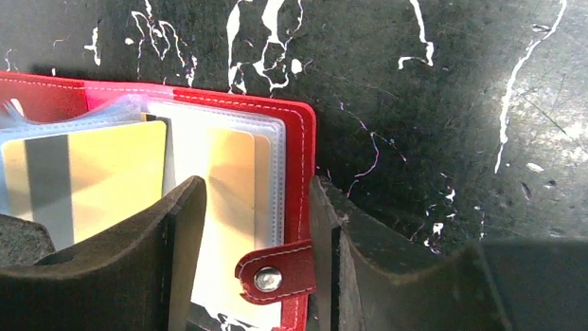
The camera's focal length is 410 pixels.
I need to know whether the red cover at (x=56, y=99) is less than 5 cm from the hand's fingertips. Reply YES or NO.
NO

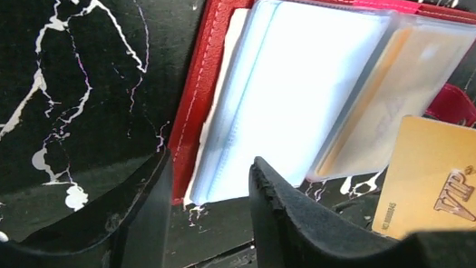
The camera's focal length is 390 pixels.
I need to know whether the gold card at (x=462, y=169) is less than 6.2 cm from the hand's fingertips. Reply YES or NO.
NO

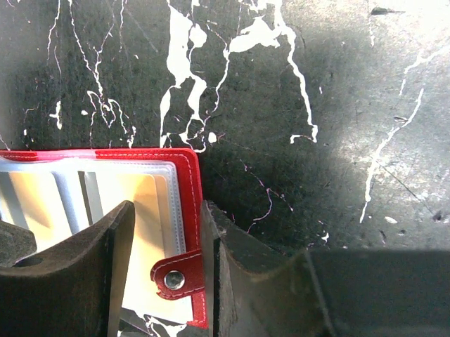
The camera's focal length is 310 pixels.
I need to know whether the red cover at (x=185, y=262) is less than 1 cm from the hand's fingertips. Reply YES or NO.
NO

